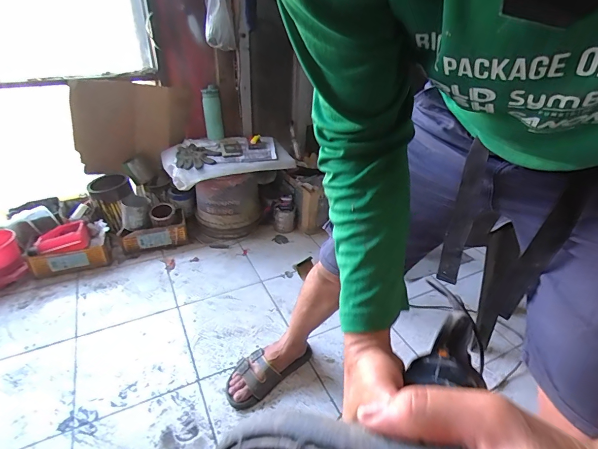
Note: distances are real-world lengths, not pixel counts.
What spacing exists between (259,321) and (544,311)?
2.710 feet

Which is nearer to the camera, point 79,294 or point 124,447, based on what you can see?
point 124,447

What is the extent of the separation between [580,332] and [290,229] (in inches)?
46.96

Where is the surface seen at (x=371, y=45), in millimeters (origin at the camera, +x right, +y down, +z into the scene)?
(57, -141, 281)

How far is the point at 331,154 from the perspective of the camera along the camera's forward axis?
0.390 meters

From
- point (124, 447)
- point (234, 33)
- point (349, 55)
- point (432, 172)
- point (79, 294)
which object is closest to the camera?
point (349, 55)

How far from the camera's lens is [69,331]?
1.072 meters

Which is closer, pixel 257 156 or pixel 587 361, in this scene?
pixel 587 361

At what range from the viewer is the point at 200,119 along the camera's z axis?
1.599 m

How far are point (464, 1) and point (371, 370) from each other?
27.7 centimetres

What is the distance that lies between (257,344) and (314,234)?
0.616 meters

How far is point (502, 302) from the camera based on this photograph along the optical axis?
1006 millimetres

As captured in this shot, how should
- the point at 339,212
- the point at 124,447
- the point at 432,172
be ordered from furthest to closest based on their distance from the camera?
the point at 124,447 → the point at 432,172 → the point at 339,212

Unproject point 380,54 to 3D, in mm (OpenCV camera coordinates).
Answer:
(66, -138, 289)

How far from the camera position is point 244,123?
1563 mm

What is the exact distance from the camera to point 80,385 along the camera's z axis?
36.63 inches

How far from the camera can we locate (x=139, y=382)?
94.2 centimetres

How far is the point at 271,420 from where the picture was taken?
208 millimetres

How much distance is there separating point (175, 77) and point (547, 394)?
59.36 inches

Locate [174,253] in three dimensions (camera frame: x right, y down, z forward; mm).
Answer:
(-488, 115, 1399)

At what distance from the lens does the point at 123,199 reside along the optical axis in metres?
1.434

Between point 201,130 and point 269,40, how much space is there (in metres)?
0.483

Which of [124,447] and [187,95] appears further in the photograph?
[187,95]
